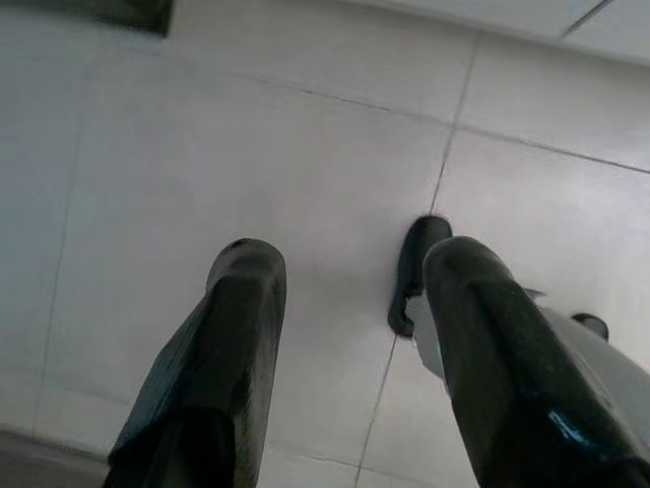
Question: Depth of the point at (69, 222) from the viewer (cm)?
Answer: 67.3 centimetres.

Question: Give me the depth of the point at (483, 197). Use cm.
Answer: 61.0 centimetres.

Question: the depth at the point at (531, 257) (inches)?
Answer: 24.4 inches.

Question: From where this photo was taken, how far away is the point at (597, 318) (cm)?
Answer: 62.8 centimetres.

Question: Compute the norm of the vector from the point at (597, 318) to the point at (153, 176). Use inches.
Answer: 28.3 inches.

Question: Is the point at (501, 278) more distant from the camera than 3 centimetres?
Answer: Yep.

